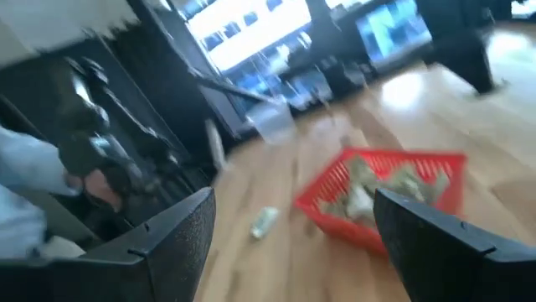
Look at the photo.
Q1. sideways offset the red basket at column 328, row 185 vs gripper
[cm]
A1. right by 6.2 cm

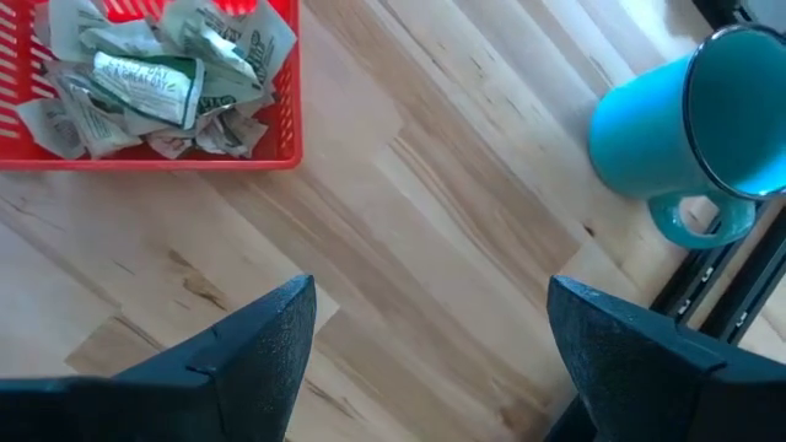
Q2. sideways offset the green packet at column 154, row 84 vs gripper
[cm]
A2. left by 14.1 cm

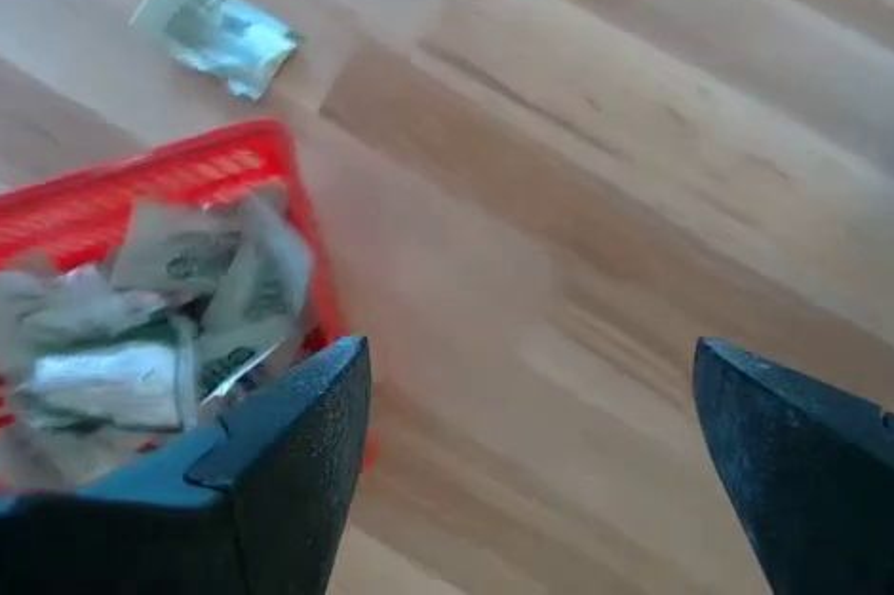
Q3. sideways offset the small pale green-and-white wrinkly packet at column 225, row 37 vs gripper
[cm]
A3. left by 11.7 cm

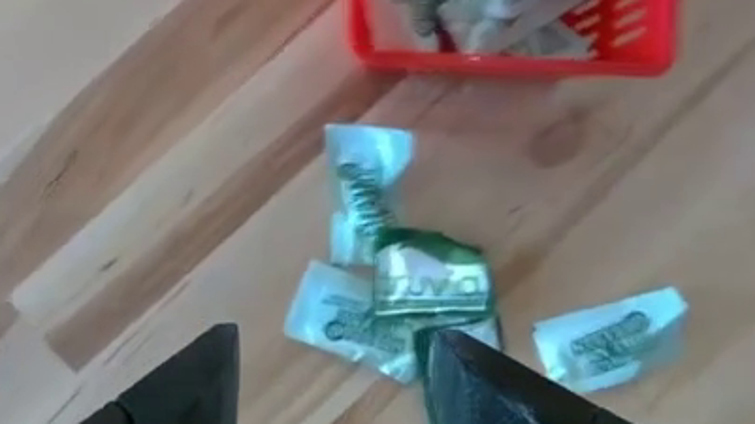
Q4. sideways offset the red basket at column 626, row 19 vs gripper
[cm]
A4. right by 11.7 cm

